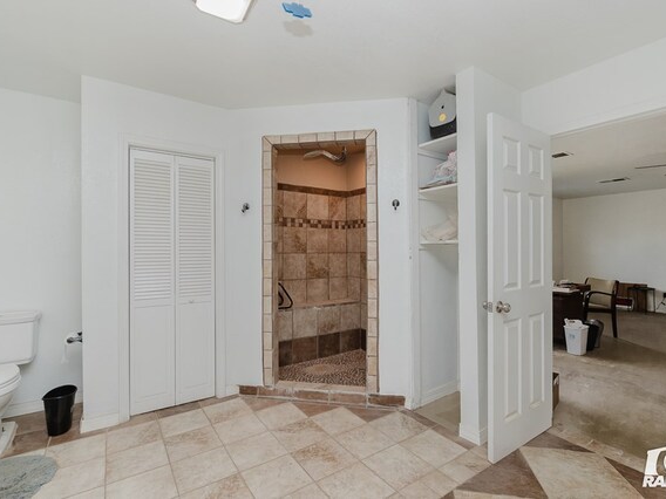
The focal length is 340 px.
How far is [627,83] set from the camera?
1.99m

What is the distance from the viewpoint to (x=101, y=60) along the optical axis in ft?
7.23

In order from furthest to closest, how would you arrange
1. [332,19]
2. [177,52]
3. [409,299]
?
[409,299] → [177,52] → [332,19]

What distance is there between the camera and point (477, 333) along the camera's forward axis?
2.20m

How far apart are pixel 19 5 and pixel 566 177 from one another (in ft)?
21.3

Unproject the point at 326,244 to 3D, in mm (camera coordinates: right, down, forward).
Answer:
(-76, -66, 4399)

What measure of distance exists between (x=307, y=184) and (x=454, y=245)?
2126mm

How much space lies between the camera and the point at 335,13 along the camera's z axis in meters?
1.73

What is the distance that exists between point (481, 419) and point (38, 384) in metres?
3.21

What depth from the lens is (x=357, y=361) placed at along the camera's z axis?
3.74m

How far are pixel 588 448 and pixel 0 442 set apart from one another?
3600 mm

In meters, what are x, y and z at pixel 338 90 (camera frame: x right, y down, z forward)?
(0.04, -1.19, 2.57)

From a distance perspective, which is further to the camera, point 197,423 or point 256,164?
point 256,164

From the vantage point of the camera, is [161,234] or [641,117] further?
[161,234]

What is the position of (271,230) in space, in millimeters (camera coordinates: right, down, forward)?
(-506, -160, 2873)

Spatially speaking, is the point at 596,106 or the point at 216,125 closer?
the point at 596,106

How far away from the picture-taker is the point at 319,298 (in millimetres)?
4307

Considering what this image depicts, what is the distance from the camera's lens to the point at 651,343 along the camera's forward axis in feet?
14.3

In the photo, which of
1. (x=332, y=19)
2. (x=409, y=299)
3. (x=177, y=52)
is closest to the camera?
(x=332, y=19)

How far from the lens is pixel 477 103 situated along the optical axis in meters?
2.20

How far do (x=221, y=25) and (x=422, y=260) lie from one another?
6.60 ft

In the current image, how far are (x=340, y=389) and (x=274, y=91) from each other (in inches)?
93.6

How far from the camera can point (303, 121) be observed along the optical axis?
2835mm
